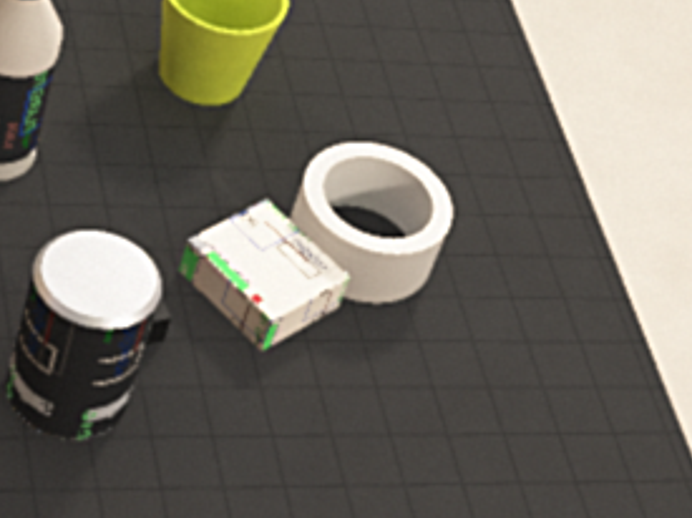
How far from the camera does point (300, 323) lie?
140.8 cm

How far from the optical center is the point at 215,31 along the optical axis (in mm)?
1472

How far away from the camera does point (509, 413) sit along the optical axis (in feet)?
4.64

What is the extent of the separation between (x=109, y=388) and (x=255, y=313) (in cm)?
14.0

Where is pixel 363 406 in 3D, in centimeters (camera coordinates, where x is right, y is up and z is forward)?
(1.1, -9.2, 138.4)

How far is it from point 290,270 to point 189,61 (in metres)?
0.19

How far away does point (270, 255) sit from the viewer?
1.41 meters

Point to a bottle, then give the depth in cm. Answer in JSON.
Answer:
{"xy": [6, 74], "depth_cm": 136.6}

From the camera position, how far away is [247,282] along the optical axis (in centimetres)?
138.9

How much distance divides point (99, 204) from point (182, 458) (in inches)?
8.26

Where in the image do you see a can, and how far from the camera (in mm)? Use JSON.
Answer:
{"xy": [81, 333], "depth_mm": 1232}

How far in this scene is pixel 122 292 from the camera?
49.03 inches

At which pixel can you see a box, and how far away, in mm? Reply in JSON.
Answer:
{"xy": [262, 275], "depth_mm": 1397}

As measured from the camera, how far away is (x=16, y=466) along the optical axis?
50.44 inches

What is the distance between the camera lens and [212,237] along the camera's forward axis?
55.42 inches

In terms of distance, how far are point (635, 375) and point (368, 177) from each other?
0.22m

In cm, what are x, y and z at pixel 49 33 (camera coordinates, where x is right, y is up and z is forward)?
(-18.5, 14.0, 136.5)
